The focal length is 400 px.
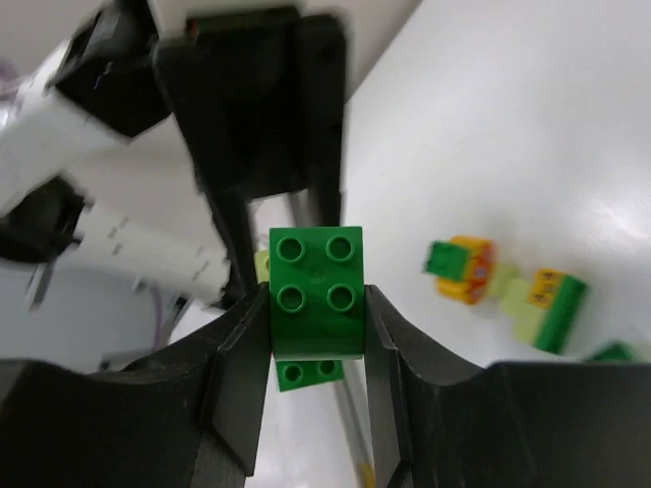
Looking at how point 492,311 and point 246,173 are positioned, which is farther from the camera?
point 492,311

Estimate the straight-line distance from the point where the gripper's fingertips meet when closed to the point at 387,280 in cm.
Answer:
36.8

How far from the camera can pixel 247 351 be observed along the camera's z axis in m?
0.097

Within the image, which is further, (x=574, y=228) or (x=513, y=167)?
(x=513, y=167)

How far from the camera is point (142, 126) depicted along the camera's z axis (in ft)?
0.874

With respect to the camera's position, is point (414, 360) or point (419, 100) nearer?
point (414, 360)

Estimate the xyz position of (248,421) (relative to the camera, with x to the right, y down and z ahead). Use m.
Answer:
(-0.021, 0.045, 0.099)

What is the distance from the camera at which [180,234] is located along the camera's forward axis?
0.874m

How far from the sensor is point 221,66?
6.47 inches

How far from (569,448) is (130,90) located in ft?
0.902

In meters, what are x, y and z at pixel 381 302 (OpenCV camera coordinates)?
(0.014, 0.018, 0.121)

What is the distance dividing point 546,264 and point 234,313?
1.079ft

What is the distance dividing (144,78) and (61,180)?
25.8cm

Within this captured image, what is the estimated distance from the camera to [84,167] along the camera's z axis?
0.707 metres

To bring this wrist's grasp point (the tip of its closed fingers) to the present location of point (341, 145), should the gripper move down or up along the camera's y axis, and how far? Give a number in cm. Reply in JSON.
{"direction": "up", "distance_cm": 6.2}

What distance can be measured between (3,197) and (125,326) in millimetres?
2341

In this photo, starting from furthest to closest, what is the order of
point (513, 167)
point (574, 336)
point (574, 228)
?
point (513, 167) → point (574, 228) → point (574, 336)

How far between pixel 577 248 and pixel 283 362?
28.8 cm

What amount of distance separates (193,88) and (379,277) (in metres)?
0.399

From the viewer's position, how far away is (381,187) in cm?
57.4

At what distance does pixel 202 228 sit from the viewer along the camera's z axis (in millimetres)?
876

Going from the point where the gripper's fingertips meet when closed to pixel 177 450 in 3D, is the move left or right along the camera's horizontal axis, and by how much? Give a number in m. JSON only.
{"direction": "left", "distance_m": 0.018}

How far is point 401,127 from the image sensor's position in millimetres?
581

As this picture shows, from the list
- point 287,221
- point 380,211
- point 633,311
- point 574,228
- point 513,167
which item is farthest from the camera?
point 287,221

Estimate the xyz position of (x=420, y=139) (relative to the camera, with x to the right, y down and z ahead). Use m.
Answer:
(0.116, -0.137, 0.539)

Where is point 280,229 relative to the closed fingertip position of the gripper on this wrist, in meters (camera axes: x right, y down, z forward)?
(-0.012, -0.023, -0.018)

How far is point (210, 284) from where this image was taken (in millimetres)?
531
